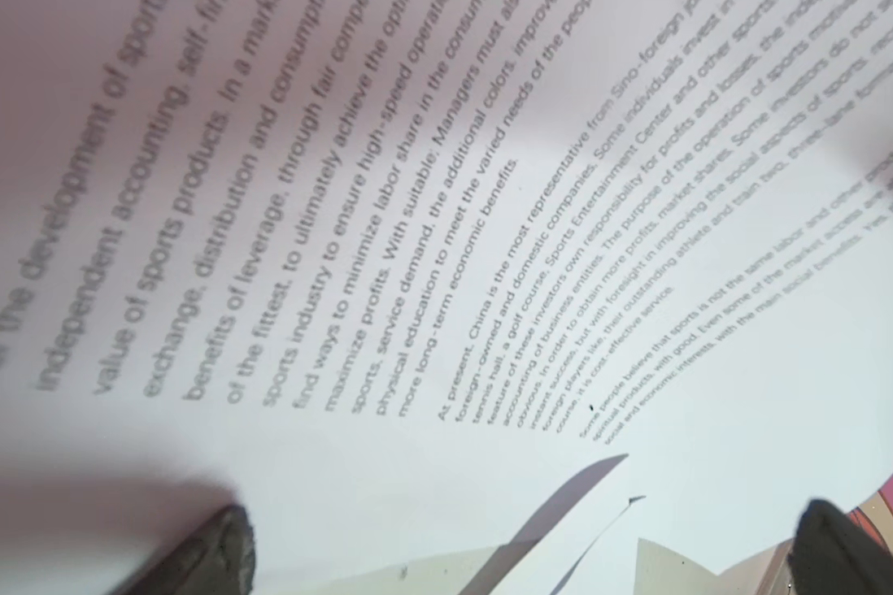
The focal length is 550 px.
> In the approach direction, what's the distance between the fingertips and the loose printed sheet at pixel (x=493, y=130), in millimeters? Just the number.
49
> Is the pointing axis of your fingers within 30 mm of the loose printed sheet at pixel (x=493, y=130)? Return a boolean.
false
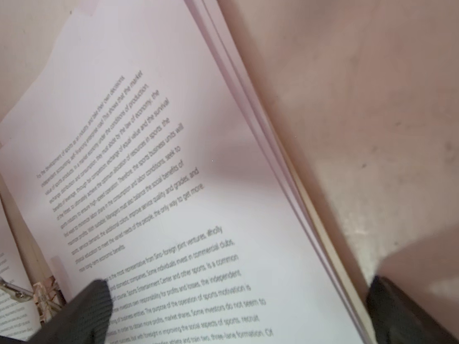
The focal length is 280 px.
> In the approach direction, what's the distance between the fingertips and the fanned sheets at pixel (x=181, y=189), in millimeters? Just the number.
51
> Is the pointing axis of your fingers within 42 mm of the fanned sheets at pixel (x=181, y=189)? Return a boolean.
true
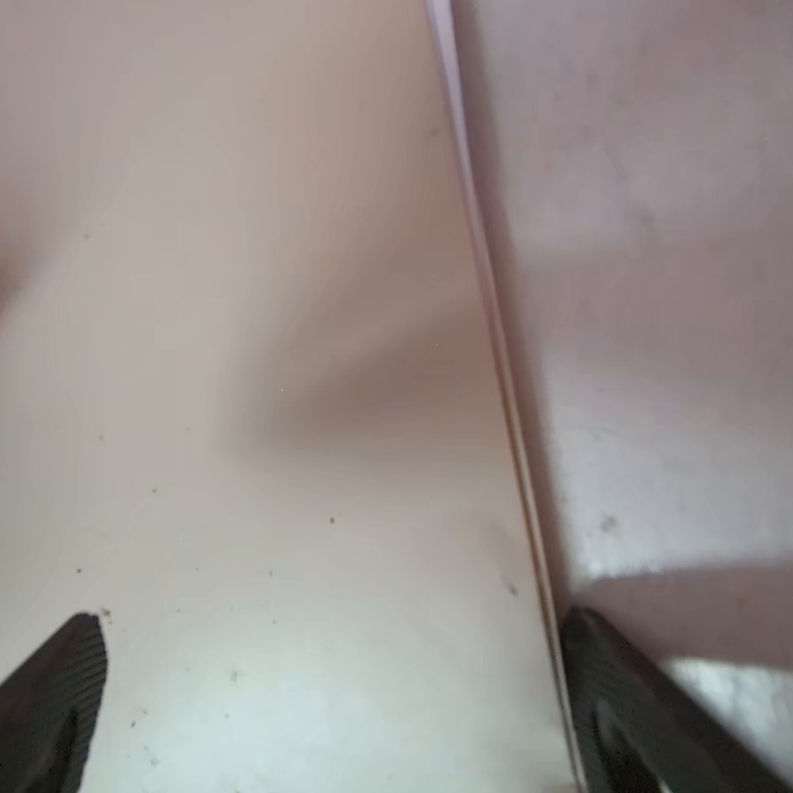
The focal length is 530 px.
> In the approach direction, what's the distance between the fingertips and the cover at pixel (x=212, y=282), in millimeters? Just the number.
63
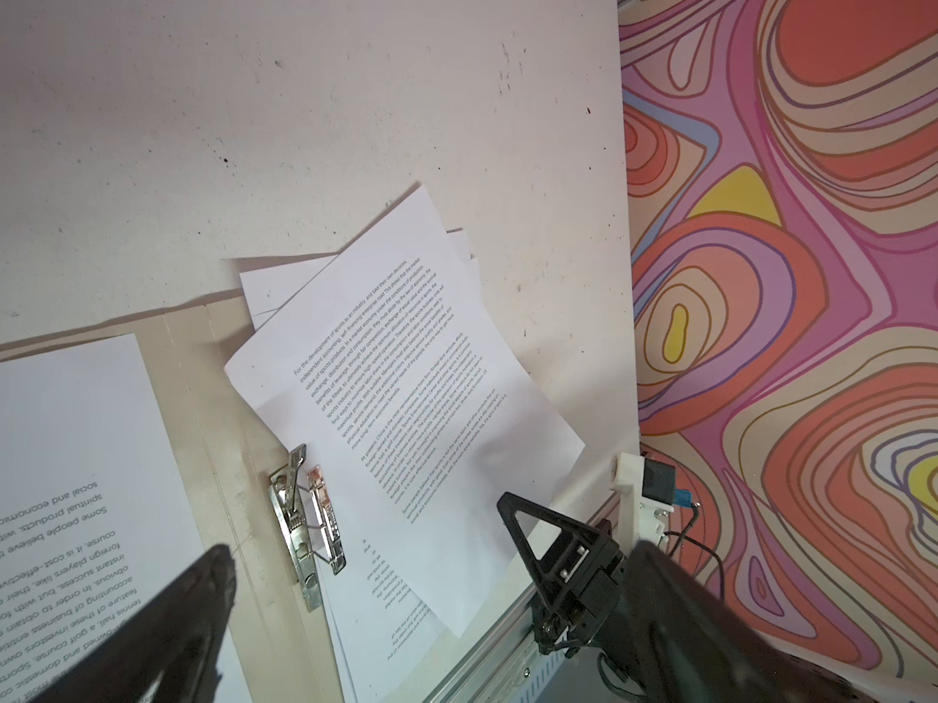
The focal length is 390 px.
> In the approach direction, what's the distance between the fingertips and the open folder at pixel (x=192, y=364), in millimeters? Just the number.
132
